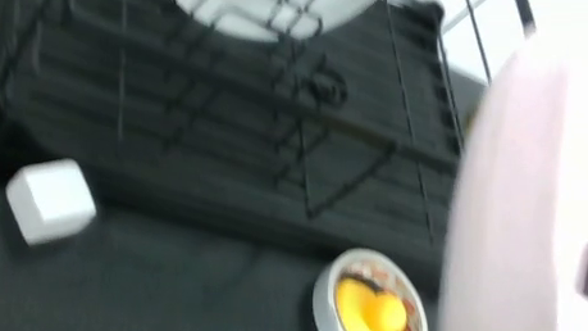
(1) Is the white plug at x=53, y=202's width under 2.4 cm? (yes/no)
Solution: No.
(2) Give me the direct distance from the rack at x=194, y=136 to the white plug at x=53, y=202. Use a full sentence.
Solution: distance from the rack at x=194, y=136 to the white plug at x=53, y=202 is roughly 13.6 cm
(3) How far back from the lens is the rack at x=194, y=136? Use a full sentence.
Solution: The camera is separated from the rack at x=194, y=136 by 54.9 cm.
